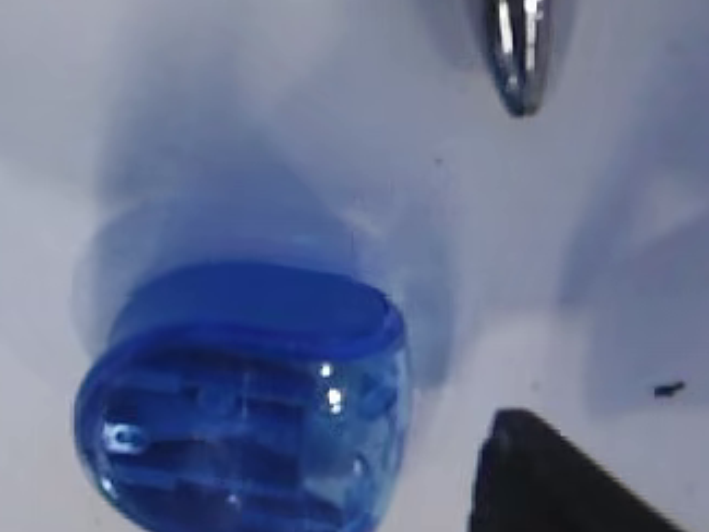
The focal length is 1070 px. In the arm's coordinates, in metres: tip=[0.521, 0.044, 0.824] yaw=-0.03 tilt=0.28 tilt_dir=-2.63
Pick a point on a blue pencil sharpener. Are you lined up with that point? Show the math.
Blue pencil sharpener: at (245, 426)
Spot straight below the gripper: (215, 412)
Gap right in the picture ≈ 0.003 m
Gap up in the picture ≈ -0.001 m
Picture right, in the arm's axes = (cos(yaw), sin(yaw)) = (cos(-0.03), sin(-0.03)) = (1.000, -0.030)
Picture up, in the arm's axes = (-sin(yaw), cos(yaw)) = (0.030, 1.000)
Move = gap right × picture right + gap up × picture up = 0.003 × (1.000, -0.030) + (-0.001) × (0.030, 1.000) = (0.003, -0.001) m
Target = tip + move = (0.521, 0.044) + (0.003, -0.001) = (0.524, 0.043) m
Length of the move = √(0.003² + (-0.001)²) = 0.003 m
Lined up (within 0.02 m)? 0.003 < 0.02, so yes
